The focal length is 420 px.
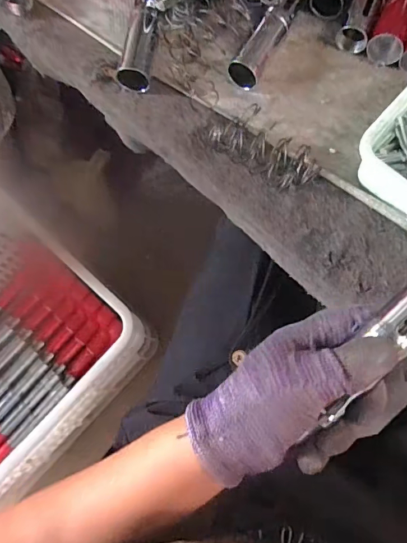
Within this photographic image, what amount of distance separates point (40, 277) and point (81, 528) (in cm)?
70.0

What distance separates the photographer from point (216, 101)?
363mm

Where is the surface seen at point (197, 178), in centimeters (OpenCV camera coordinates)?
(-0.5, -7.9, 35.8)

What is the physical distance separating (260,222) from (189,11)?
0.205m

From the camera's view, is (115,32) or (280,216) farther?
(115,32)

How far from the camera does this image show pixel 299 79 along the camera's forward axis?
37.2 centimetres

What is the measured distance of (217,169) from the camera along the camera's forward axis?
35.3 centimetres

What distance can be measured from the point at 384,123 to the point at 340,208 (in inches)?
2.76

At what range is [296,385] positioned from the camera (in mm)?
220

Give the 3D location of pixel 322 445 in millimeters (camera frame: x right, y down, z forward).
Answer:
(69, 101, 242)

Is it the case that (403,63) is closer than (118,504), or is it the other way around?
(118,504)

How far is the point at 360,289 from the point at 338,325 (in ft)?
0.275

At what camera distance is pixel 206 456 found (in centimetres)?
23.2

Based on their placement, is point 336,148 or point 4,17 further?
point 4,17

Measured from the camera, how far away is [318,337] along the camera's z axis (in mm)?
249

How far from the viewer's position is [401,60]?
36.7 cm

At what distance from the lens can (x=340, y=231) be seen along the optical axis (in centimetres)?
33.5

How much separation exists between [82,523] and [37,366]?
2.098 feet

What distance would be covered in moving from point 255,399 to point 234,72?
0.895 ft

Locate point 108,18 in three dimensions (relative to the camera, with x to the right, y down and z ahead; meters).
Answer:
(-0.088, -0.235, 0.397)

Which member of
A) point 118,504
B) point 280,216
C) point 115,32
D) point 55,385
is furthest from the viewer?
point 55,385

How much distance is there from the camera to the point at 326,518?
31.7 centimetres

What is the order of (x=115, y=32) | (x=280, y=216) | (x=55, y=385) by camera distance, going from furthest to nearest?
(x=55, y=385)
(x=115, y=32)
(x=280, y=216)
